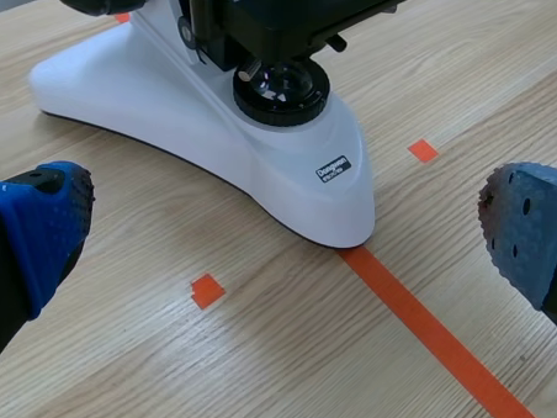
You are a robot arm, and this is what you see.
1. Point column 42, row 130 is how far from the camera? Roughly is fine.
395 millimeters
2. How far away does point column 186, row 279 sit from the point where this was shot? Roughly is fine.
327 millimeters
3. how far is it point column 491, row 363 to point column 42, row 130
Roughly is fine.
378 millimeters
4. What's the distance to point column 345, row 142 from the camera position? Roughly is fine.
327 millimeters
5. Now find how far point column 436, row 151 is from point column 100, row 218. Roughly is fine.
276 millimeters
